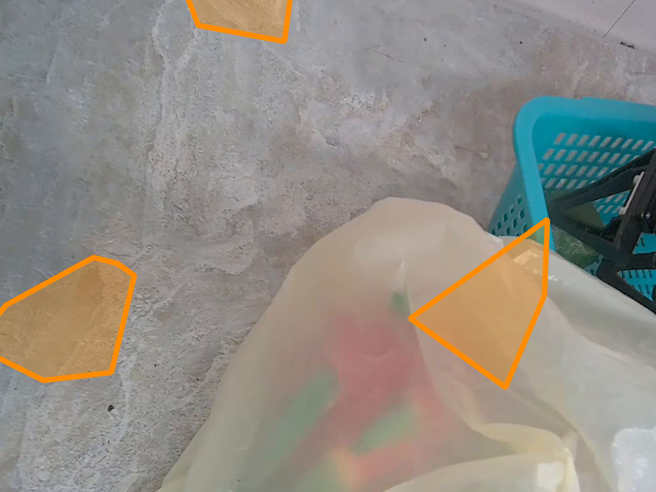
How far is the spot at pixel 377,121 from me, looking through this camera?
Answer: That's 0.360 m.
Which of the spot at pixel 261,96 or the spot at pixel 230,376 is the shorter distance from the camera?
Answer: It's the spot at pixel 230,376.
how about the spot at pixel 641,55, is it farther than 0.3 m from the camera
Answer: yes
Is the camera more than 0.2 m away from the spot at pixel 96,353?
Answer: yes
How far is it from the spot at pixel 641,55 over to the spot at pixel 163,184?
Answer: approx 0.507 m
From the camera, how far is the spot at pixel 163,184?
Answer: About 0.314 m from the camera.
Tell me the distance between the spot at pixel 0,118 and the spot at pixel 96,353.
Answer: My estimate is 0.148 m.
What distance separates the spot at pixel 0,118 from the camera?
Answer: The spot at pixel 0,118 sits about 0.312 m away.
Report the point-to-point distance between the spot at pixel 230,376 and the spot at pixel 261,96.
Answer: About 0.196 m.
